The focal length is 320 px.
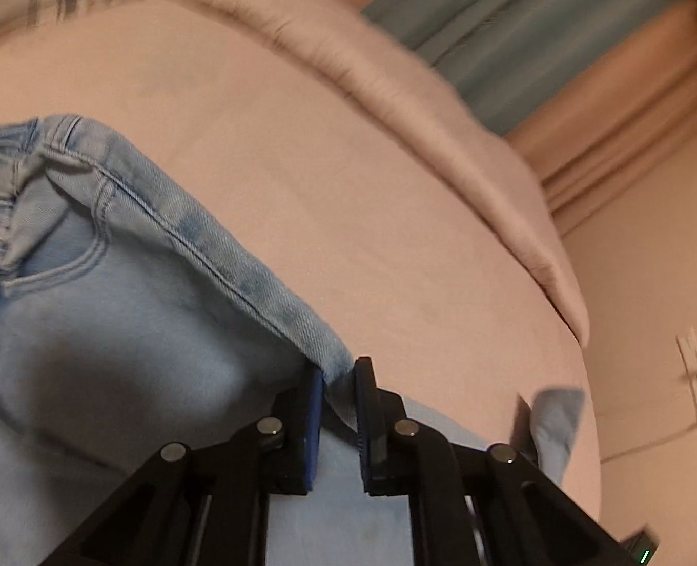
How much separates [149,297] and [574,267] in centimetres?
166.0

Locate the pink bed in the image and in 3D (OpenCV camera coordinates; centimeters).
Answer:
(341, 166), at (-0.8, -13.7, 35.2)

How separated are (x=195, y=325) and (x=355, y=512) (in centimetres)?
13.9

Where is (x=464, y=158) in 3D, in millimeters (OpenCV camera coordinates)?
(223, -240, 541)

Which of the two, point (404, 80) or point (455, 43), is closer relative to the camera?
point (404, 80)

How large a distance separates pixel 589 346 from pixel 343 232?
1266 millimetres

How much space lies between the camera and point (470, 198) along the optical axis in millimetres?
564

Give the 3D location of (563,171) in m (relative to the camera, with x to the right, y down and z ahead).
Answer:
(1.035, -0.536, 1.183)

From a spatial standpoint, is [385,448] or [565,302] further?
[565,302]

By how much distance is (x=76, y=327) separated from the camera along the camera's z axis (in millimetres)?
104

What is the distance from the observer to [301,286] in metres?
0.231

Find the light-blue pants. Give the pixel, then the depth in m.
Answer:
[100, 321], 0.113 m

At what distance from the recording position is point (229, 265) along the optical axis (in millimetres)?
118

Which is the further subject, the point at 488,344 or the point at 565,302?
the point at 565,302

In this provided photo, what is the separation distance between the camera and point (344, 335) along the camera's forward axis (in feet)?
0.761

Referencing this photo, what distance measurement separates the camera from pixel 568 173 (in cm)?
116.8

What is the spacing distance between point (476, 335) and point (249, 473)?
1.102ft

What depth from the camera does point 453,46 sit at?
0.913 meters

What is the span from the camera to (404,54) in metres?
0.845
